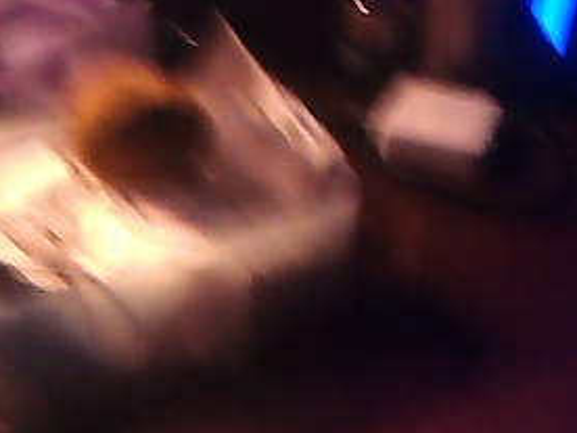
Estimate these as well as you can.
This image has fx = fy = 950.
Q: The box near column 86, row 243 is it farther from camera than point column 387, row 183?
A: nope
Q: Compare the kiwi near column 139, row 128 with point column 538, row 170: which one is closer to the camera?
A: the kiwi near column 139, row 128
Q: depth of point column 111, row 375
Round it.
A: 18 inches
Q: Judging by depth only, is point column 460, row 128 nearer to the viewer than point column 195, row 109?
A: nope
